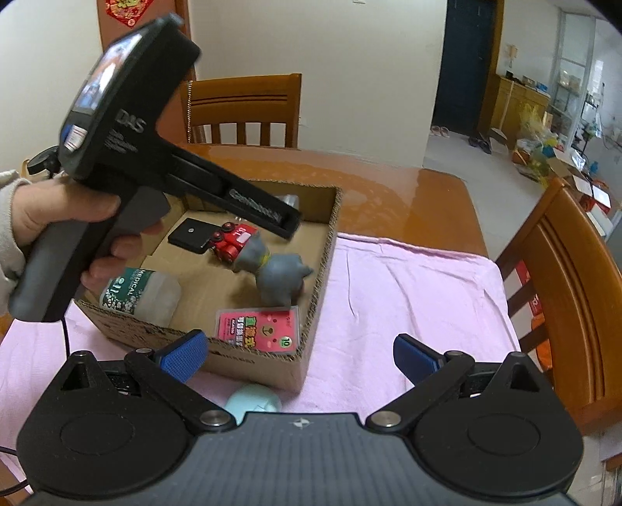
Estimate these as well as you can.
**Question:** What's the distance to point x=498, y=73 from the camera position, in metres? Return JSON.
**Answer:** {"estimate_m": 2.288}

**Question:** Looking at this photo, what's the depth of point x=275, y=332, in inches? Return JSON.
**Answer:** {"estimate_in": 11.0}

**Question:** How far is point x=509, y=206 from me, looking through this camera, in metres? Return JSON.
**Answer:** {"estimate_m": 1.810}

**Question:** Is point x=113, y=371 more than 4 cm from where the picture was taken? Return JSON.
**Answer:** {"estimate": true}

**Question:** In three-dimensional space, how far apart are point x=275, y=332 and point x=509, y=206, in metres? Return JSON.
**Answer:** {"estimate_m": 2.317}

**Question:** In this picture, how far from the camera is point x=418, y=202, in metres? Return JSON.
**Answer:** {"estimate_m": 0.475}

